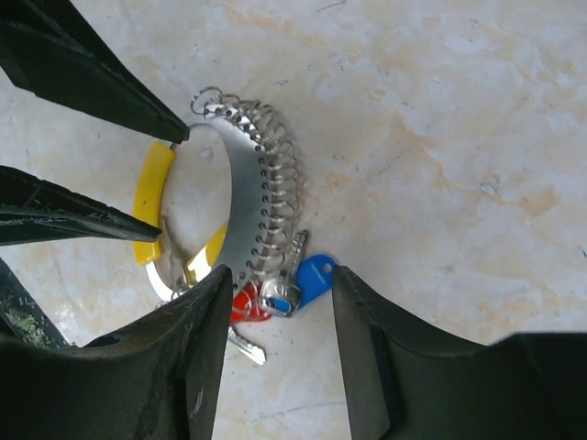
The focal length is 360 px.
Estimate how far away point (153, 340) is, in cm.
7.0
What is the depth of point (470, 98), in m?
0.203
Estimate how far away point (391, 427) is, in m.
0.067
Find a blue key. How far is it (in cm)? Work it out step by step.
Position in the image: (315, 270)
Opposite edges: (309, 302), (319, 254)
Span in pixels = sqrt((319 - 309)^2 + (302 - 254)^2) = 49 px
Real span: about 2.9 cm
Distance = focal length * real span / span in pixels = 360 * 2.9 / 49 = 21.3 cm
